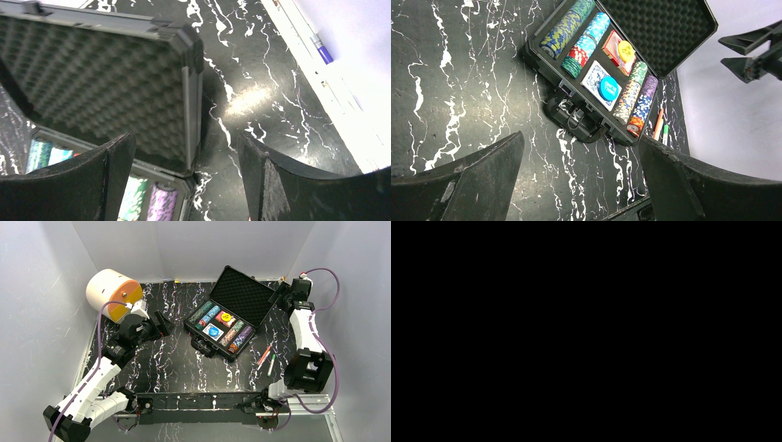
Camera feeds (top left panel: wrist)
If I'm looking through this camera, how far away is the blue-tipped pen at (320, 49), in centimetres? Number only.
29.6

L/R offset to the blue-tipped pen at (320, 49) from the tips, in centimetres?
19.7 right

